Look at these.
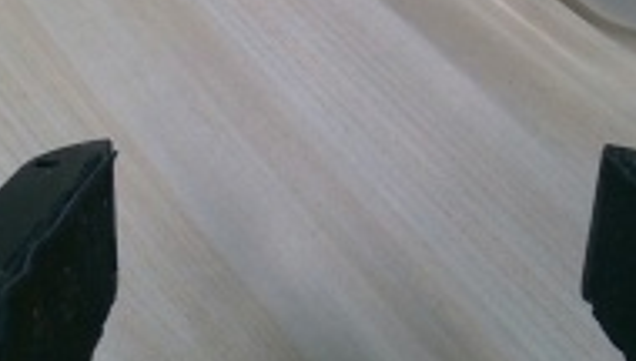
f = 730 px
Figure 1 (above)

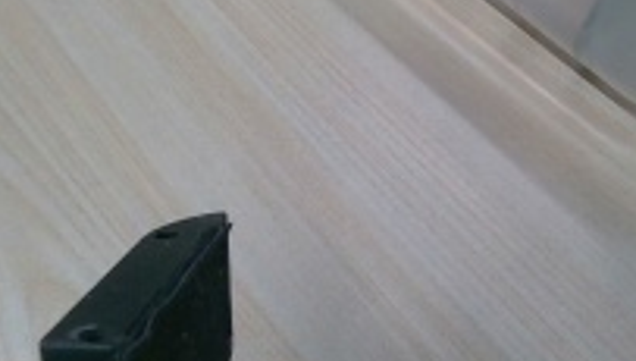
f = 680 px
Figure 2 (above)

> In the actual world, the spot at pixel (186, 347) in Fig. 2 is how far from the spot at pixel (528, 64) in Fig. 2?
Approximately 5.0 in.
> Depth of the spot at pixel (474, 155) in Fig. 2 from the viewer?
Somewhere near 6.4 in.
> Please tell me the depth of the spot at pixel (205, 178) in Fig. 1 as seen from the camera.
It's 6.1 in away.
